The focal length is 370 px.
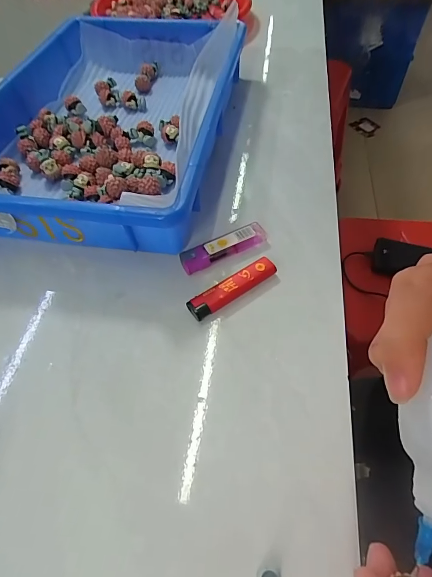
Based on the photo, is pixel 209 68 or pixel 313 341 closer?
pixel 313 341

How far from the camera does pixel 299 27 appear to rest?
3.055 feet

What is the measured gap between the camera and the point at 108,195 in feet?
1.12

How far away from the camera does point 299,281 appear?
30.7 centimetres

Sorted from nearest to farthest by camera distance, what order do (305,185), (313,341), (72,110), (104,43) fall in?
(313,341)
(305,185)
(72,110)
(104,43)

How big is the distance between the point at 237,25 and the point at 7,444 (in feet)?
1.71

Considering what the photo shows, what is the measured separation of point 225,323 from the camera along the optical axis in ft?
0.94

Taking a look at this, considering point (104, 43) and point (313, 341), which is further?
point (104, 43)

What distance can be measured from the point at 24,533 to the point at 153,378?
0.359 feet

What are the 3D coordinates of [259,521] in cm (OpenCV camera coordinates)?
(2.5, 13.3, 21.2)

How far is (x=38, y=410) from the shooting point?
25.3 cm

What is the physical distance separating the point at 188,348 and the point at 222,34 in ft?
1.38

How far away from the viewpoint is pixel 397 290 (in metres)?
0.12

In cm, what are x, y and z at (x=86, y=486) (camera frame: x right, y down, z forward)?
(-7.8, 11.9, 22.8)

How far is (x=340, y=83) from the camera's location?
3.382 feet

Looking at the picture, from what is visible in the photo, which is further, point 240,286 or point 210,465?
point 240,286

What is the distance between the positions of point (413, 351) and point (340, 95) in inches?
45.24

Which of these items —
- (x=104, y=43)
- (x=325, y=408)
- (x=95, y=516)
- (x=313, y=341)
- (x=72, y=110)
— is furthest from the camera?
(x=104, y=43)

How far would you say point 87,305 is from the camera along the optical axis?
0.30m

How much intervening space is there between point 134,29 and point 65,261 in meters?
0.38

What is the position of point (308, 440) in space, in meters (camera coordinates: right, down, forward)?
(0.060, 0.097, 0.234)

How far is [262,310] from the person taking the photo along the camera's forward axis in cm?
29.1

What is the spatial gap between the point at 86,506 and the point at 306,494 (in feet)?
0.42
